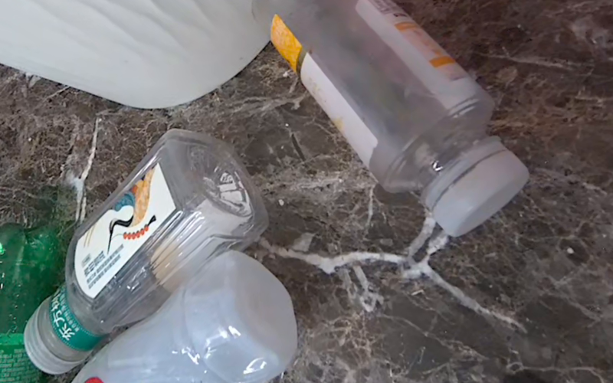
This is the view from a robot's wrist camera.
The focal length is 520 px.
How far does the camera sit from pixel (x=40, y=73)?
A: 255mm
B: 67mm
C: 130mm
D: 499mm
A
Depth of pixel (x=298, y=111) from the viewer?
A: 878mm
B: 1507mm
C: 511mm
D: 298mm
D
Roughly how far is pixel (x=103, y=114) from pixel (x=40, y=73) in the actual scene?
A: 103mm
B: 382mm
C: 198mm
A
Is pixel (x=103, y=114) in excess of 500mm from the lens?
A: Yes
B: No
B
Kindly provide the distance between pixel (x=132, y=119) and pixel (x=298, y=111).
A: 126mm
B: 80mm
A
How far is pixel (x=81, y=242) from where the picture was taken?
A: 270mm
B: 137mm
A
